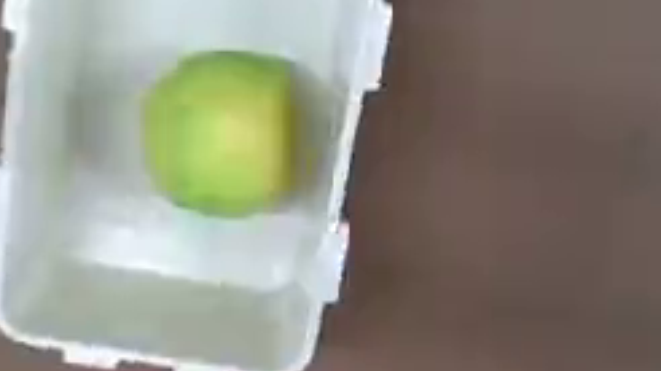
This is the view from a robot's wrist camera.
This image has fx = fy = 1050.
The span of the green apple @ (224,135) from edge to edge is 3 in.
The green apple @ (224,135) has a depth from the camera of 19 in.
